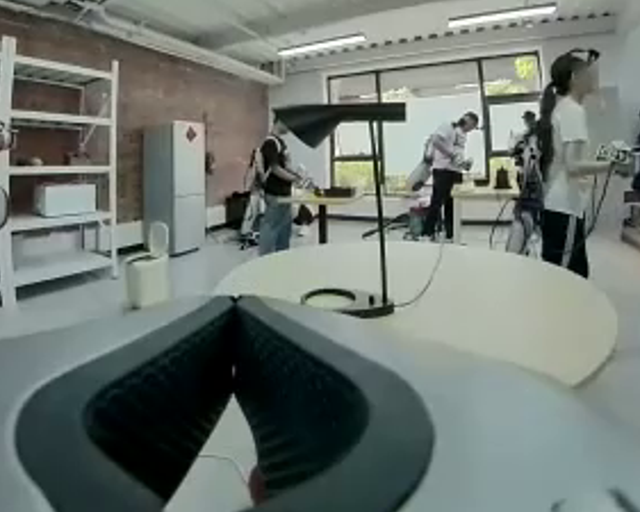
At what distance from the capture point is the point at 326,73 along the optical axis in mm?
4546

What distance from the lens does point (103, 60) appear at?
2.417 metres

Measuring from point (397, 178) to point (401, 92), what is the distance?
1.237 metres

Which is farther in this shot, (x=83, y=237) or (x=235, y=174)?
(x=235, y=174)

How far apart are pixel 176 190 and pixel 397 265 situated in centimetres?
253.5

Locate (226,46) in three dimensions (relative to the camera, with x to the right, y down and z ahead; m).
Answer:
(-1.049, -2.443, 3.431)

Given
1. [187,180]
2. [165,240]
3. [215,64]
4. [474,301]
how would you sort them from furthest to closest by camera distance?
[215,64] → [187,180] → [165,240] → [474,301]

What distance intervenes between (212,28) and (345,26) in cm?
161.5

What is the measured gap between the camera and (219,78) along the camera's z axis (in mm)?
3947

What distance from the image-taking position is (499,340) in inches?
25.15

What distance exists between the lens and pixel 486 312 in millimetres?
746

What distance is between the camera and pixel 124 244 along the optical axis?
3075 millimetres

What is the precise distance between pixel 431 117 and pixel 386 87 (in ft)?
2.527

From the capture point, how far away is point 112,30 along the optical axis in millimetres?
2224

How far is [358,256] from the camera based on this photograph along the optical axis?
117.8cm

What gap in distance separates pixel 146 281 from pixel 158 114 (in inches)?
86.19

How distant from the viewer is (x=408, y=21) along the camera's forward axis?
11.151ft

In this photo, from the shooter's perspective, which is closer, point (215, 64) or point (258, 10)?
point (258, 10)

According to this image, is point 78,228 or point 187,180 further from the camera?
point 187,180

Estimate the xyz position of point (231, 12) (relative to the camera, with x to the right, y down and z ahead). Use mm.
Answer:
(-847, -2485, 2854)

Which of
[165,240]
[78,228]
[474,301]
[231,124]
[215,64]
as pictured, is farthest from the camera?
[231,124]

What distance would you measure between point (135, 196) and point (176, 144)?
2.386ft

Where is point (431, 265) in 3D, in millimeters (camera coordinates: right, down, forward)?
(322, 34, 1043)
